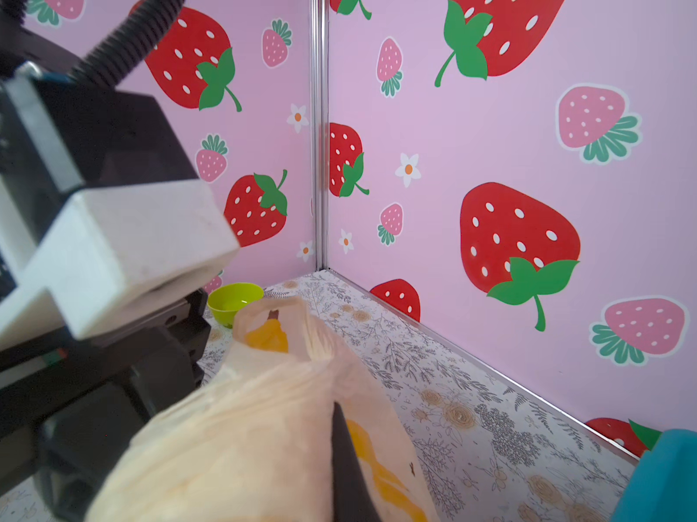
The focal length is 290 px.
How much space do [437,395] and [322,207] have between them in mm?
537

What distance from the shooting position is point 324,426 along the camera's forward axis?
0.079m

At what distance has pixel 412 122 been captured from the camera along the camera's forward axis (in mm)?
569

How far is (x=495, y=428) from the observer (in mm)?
413

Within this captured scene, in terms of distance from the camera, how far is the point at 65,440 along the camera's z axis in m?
0.081

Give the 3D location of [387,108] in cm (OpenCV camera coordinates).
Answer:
(7.8, -29.4, 60.1)

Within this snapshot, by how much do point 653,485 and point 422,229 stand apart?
1.400 feet

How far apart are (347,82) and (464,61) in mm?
286

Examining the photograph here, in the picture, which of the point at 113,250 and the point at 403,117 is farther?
the point at 403,117

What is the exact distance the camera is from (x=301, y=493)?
60 millimetres

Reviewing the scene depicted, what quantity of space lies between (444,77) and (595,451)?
0.542 m

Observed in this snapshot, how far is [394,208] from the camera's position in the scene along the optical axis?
650 millimetres

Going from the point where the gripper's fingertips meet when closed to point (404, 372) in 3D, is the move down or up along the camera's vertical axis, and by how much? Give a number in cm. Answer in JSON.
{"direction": "down", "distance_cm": 12.3}

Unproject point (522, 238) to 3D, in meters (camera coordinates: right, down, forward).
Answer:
(0.261, -0.033, 0.465)

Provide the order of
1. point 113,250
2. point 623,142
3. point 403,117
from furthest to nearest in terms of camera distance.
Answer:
point 403,117 > point 623,142 > point 113,250

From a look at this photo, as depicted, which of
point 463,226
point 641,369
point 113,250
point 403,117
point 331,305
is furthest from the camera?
point 331,305

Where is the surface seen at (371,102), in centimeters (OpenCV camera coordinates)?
(4.7, -32.3, 63.2)

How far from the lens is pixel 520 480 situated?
1.167 feet

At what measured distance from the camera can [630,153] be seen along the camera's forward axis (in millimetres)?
359

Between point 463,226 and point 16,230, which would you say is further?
point 463,226

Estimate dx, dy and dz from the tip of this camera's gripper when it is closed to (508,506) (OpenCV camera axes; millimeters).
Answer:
(176, 195, 235)

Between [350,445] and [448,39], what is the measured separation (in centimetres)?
58.0

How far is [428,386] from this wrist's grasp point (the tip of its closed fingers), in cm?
42.0

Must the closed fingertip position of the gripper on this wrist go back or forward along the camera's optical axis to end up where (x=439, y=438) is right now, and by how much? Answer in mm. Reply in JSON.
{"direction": "forward", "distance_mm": 299}

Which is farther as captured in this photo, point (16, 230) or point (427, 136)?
point (427, 136)

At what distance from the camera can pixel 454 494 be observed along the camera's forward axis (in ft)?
1.103

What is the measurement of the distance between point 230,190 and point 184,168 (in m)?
0.664
